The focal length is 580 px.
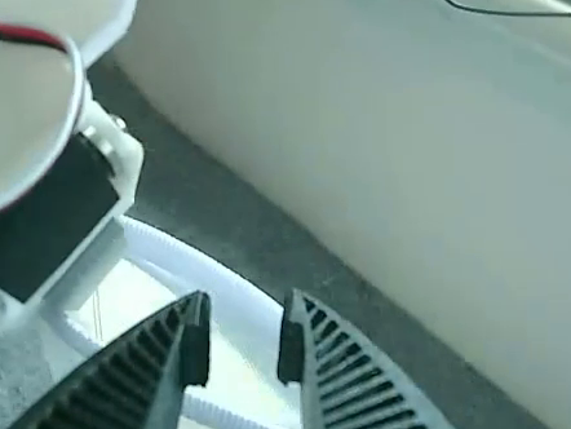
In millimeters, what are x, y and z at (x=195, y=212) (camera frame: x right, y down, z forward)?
(-81, -2, 521)

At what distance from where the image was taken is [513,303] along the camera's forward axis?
43.8 cm

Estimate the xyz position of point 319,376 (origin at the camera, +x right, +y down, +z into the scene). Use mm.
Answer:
(6, 28, 101)

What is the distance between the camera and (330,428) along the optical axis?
3.51 inches

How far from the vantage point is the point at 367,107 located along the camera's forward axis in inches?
17.97

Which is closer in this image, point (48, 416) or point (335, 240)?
point (48, 416)

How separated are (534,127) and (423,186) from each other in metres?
0.10

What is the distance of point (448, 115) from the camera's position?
415mm

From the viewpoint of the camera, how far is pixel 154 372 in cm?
10.1

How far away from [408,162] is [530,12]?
0.15 meters

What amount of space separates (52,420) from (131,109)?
1.896 feet

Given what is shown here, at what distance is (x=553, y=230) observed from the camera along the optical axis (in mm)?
398

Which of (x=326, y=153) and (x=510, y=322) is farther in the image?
(x=326, y=153)

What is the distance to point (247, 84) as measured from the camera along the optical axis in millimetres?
530

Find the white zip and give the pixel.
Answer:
[199,281]

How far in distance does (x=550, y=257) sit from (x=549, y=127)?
9.1cm

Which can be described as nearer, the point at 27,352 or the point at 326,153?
the point at 27,352

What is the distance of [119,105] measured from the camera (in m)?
0.63
